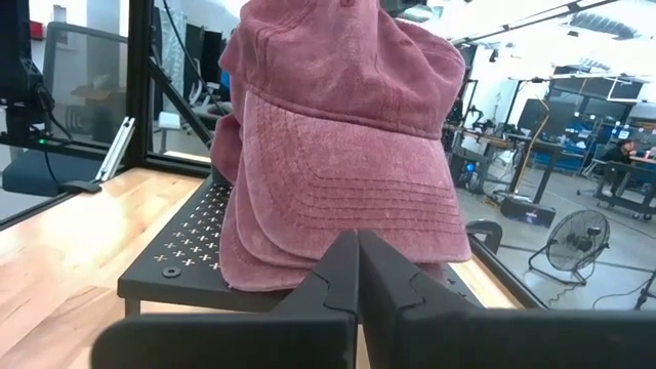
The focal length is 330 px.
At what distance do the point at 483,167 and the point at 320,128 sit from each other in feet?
17.479

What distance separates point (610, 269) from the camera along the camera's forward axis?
311.8cm

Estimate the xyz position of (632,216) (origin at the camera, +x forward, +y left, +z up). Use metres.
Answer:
(4.753, -4.461, -0.429)

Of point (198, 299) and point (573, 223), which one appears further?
point (573, 223)

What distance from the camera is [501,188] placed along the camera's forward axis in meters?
4.722

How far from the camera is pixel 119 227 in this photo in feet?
1.564

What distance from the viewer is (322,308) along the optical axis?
0.193 ft

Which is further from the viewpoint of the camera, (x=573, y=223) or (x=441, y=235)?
(x=573, y=223)

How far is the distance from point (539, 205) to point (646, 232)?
1.867 metres

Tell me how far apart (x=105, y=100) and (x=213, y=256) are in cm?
190.9

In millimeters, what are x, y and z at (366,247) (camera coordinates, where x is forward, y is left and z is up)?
(89, -11, -16)

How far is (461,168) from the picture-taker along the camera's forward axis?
5.118m

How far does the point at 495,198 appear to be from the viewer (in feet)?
14.829

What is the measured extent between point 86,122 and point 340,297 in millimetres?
2059

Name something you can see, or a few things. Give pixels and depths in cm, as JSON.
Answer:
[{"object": "pink cap", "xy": [349, 154], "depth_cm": 18.6}]

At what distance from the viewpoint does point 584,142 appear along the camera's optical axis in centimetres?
498.6

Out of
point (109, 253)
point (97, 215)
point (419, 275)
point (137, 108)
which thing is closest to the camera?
point (419, 275)

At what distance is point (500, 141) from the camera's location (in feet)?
16.009
